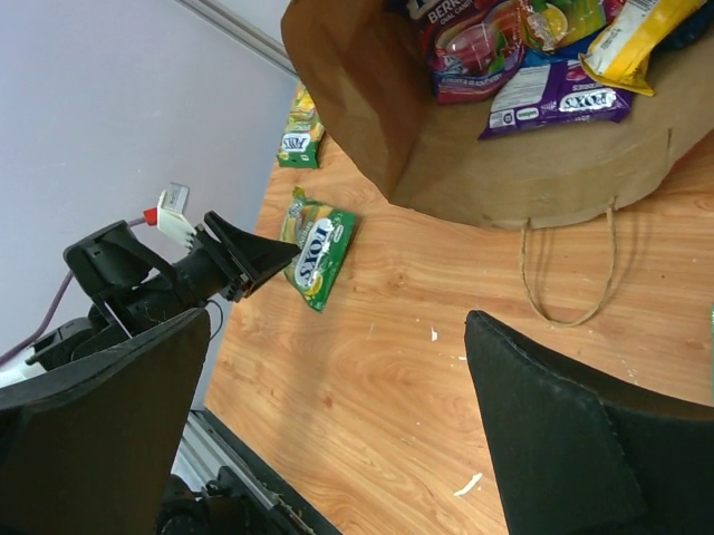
As pictured, are the gripper fingers to the left or the right of the purple packet near (x=553, y=94)? Answer: Left.
To withdraw sideways from the yellow packet near (x=616, y=60), should the gripper move to the left or to the right? Answer: Left.
